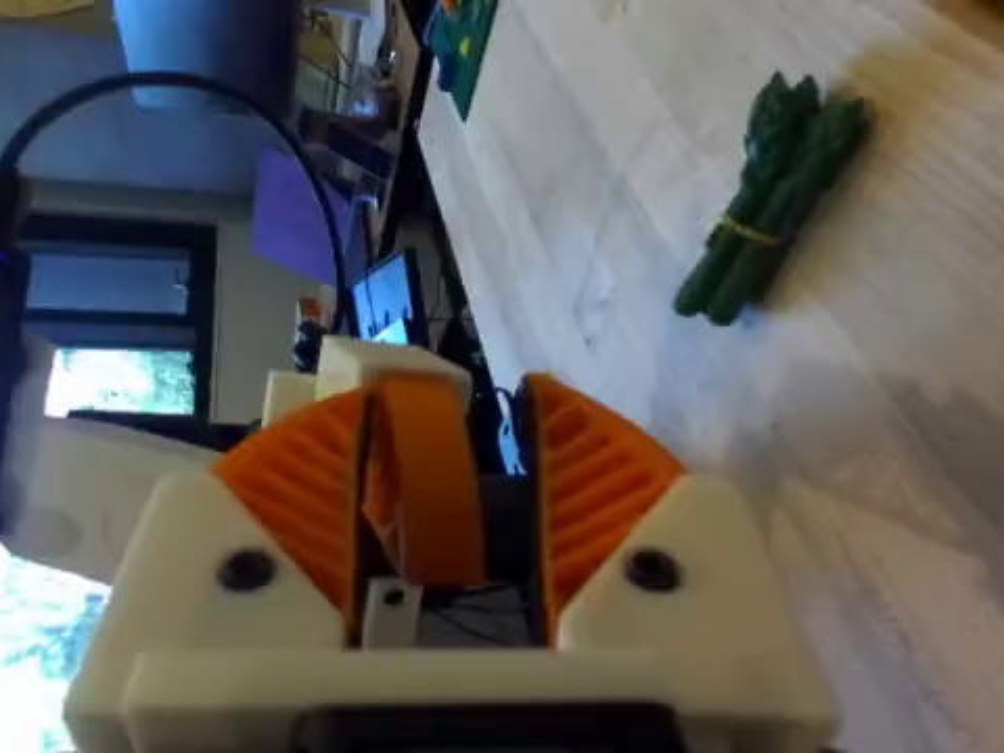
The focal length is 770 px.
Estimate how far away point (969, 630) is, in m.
0.215
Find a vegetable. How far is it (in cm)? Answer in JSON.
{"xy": [781, 195], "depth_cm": 27.3}
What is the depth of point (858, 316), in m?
0.257
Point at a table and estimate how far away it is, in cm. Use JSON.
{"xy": [931, 337], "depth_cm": 22.9}
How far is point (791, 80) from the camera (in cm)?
29.0
